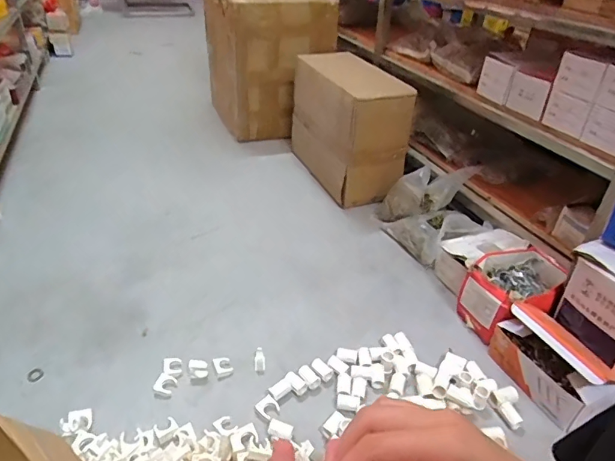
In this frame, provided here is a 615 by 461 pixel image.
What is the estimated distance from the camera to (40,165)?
1.38 metres

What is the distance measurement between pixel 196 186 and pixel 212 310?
48.0 centimetres

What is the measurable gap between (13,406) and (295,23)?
1235 mm

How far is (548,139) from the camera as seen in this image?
899 mm

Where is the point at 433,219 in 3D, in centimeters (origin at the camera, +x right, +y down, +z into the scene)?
(32.4, -2.9, 115.5)

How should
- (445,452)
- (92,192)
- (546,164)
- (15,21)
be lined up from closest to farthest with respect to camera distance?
(445,452) < (546,164) < (92,192) < (15,21)

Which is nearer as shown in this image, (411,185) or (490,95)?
(490,95)

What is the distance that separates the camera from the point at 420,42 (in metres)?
1.25

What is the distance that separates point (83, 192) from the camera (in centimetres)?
131.3

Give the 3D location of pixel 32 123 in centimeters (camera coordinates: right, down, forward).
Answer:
(-98.5, -38.3, 160.6)

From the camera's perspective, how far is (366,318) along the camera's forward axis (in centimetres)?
97.4

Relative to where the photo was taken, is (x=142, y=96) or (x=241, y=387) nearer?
(x=241, y=387)

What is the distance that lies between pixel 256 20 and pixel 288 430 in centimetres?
111.7

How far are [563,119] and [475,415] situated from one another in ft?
1.87

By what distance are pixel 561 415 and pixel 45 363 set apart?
0.88m

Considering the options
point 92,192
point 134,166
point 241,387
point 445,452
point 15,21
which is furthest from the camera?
point 15,21

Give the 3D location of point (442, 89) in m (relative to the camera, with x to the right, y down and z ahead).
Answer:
(0.353, -0.367, 1.171)

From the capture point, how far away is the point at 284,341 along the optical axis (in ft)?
2.92

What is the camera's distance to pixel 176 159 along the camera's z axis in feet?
4.79

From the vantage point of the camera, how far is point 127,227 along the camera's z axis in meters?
1.17

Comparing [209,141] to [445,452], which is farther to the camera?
[209,141]

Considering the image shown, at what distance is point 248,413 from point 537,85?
2.673 feet

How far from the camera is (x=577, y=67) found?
2.574ft
